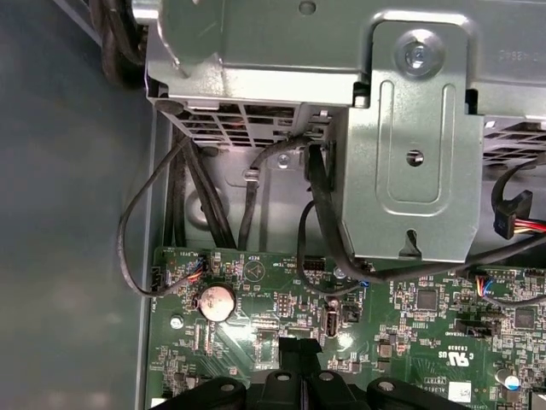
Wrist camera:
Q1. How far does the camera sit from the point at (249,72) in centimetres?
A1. 12.0cm

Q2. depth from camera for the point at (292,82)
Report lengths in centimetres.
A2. 12.1cm

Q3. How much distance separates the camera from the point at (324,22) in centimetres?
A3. 11.9cm

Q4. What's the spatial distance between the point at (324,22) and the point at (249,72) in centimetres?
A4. 3.2cm

